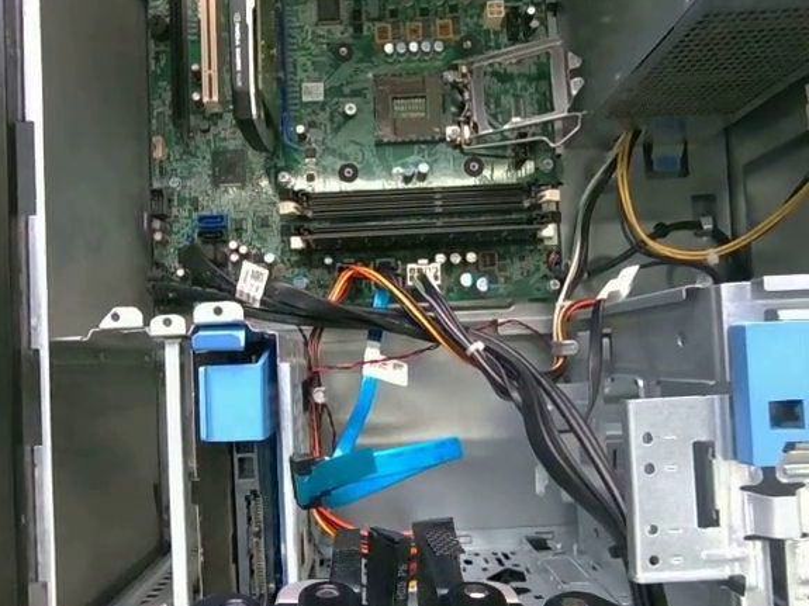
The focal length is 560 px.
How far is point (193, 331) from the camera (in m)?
0.194
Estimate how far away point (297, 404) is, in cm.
22.1
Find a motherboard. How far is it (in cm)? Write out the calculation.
Location: (335, 134)
Endpoints: (152, 150), (559, 150)
Size in pixels = 559 − 152 = 407 px
Actual size ≈ 24.3 cm
Depth = focal length × actual size ÷ size in pixels = 560 × 24.3 ÷ 407 = 33.4 cm
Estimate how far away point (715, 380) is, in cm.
18.9
